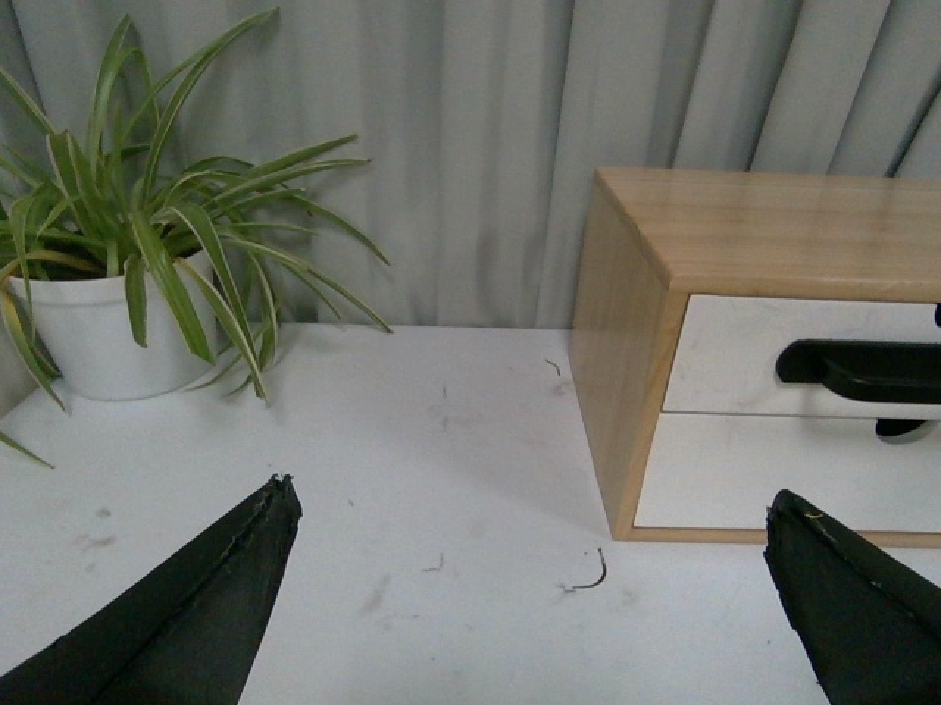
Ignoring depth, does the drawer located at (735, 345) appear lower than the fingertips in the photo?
no

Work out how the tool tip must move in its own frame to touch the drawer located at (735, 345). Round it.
0.14 m to the right, 0.09 m down, 0.22 m forward

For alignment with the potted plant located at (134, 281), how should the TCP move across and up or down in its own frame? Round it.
0.25 m to the left, 0.09 m down

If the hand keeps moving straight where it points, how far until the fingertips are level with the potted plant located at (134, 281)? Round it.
0.31 m

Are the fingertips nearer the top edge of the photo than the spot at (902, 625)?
yes

